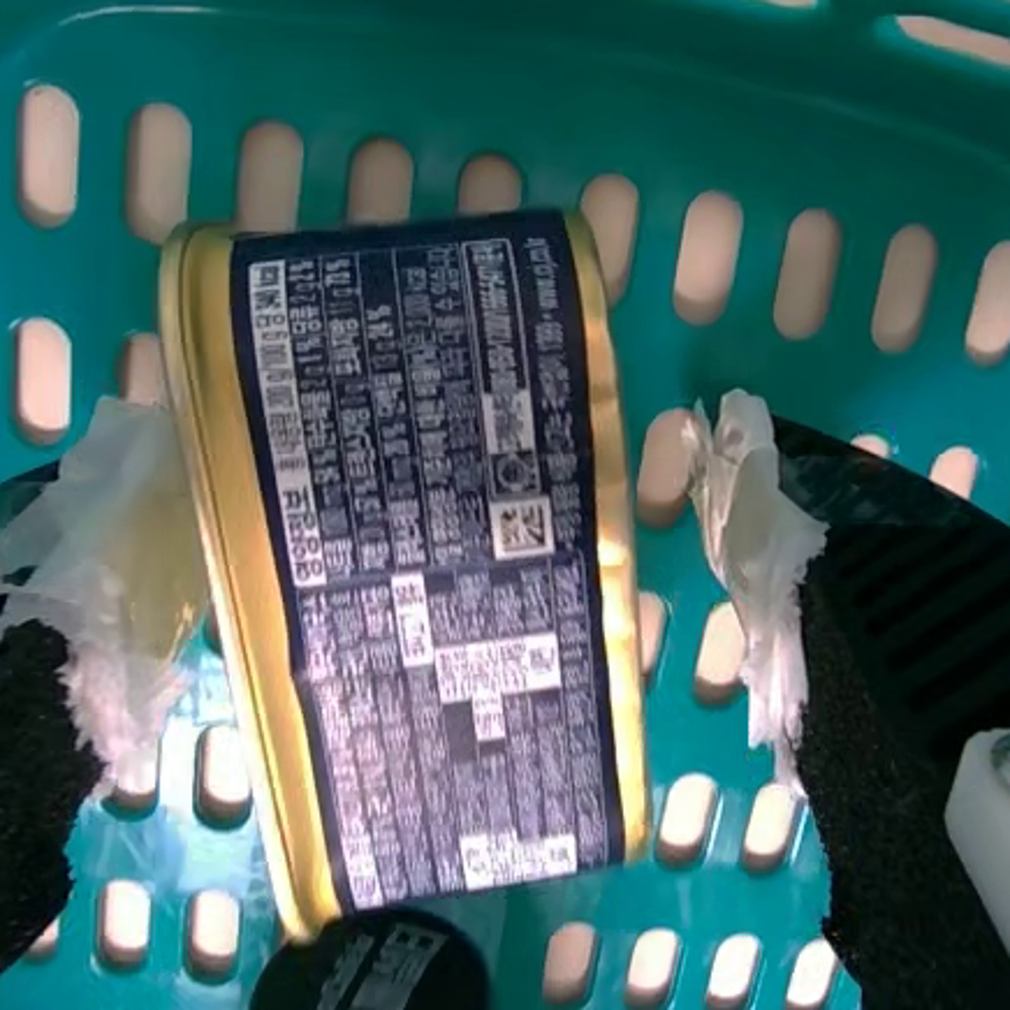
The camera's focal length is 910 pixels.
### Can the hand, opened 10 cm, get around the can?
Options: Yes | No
Yes

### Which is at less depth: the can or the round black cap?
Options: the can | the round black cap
the can

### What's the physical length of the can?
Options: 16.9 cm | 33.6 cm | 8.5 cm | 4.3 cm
8.5 cm

